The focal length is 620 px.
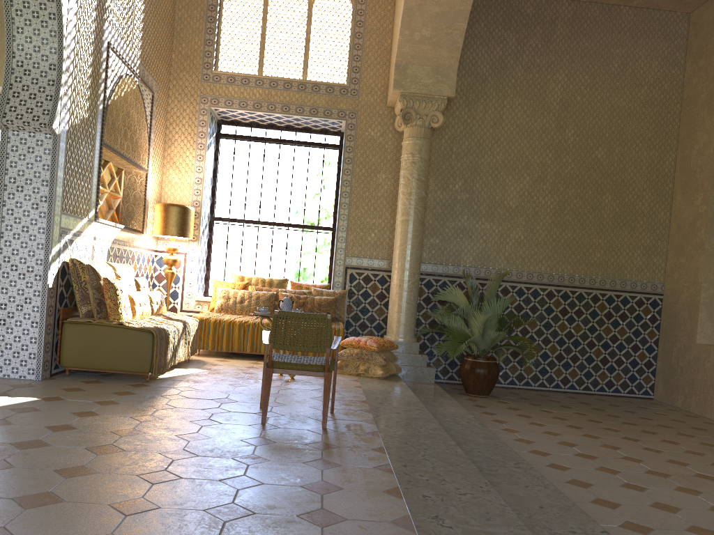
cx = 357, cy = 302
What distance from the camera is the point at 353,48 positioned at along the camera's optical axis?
12.8 m

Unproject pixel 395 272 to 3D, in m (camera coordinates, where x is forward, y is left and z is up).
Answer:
(12.21, -0.77, 0.58)

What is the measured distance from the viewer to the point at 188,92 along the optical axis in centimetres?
1269

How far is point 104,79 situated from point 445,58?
617 centimetres

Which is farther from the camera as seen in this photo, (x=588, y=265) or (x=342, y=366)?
(x=588, y=265)

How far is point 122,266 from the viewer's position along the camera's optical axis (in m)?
10.0

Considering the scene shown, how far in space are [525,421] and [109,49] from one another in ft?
27.9

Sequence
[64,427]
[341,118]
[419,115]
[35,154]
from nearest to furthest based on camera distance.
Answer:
[64,427] → [35,154] → [419,115] → [341,118]

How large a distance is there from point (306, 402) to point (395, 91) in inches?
269

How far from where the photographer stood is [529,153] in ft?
43.0

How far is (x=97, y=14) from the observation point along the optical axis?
8.71 m

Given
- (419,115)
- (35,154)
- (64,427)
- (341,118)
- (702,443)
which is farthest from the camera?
(341,118)

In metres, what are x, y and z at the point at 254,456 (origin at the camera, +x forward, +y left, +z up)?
(5.27, 0.88, -1.32)

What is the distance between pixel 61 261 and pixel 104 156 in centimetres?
262

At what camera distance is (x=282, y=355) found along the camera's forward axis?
7.13 meters

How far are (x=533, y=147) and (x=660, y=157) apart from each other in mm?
2795

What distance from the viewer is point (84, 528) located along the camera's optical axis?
3551 mm

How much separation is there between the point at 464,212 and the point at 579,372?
4265 mm

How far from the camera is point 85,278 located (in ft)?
27.7

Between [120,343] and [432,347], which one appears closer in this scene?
[120,343]

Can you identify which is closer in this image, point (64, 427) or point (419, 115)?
point (64, 427)

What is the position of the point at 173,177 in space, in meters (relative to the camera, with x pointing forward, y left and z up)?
(12.72, 3.77, 2.57)

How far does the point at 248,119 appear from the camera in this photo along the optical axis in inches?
529
